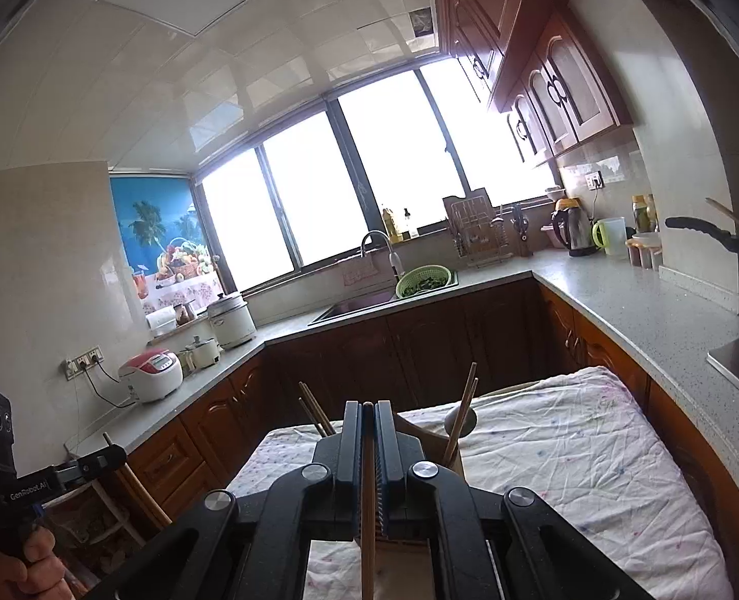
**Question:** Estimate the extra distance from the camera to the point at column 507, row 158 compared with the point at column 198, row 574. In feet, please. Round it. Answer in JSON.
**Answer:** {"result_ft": 6}

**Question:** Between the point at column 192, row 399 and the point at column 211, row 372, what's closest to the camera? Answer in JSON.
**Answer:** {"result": "point at column 192, row 399"}

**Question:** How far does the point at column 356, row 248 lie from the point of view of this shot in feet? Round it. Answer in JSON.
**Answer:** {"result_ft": 7}

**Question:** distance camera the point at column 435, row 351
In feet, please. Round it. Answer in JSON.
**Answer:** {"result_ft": 5}

